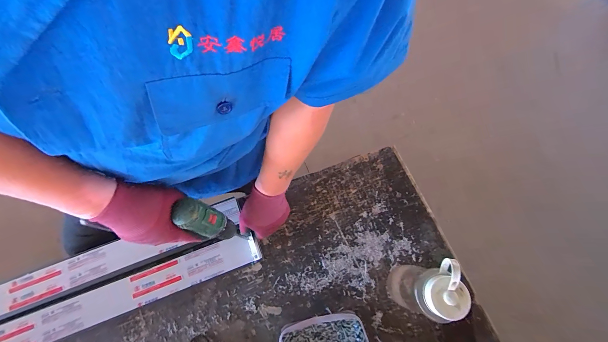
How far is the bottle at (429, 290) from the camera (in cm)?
52.1
